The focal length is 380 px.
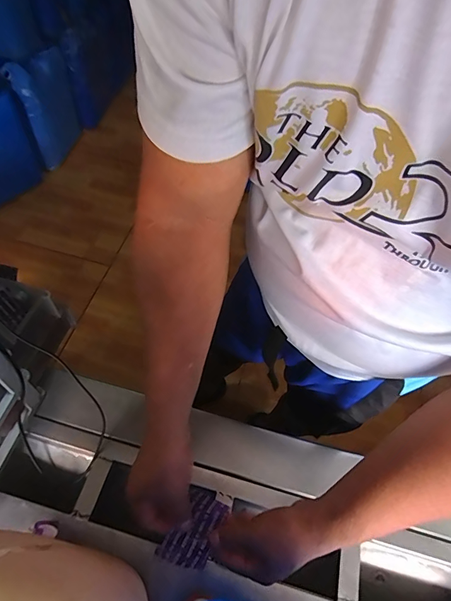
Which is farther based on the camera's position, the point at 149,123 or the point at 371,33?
the point at 149,123

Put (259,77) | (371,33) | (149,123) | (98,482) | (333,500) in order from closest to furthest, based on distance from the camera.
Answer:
(371,33), (259,77), (149,123), (333,500), (98,482)

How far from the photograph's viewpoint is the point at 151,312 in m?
0.342

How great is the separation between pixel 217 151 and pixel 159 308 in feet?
0.464

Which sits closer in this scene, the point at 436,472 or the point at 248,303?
the point at 436,472

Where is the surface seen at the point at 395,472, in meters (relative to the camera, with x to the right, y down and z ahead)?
(0.146, 0.149, 0.326)

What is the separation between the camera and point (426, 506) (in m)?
0.307

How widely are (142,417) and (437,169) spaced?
478 millimetres

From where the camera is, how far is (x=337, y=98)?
8.30 inches

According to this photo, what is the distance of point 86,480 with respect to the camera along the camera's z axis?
19.74 inches

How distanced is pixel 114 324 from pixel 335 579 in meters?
1.101

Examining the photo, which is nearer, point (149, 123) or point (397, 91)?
point (397, 91)

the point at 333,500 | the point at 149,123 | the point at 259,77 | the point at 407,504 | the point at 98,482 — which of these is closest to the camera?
the point at 259,77

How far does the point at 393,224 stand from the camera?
25.7 cm

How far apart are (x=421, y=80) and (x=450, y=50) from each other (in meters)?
0.015

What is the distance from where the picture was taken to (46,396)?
563mm

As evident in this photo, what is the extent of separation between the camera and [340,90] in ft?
0.677

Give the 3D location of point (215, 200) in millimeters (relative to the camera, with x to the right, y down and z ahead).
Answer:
(-9, -83, 322)

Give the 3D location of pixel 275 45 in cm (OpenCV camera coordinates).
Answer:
(2.5, -12.6, 19.5)

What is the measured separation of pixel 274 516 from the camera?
38.2 centimetres

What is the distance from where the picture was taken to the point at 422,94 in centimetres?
19.5

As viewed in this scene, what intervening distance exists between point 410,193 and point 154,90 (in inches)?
7.16

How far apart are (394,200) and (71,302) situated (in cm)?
130.3
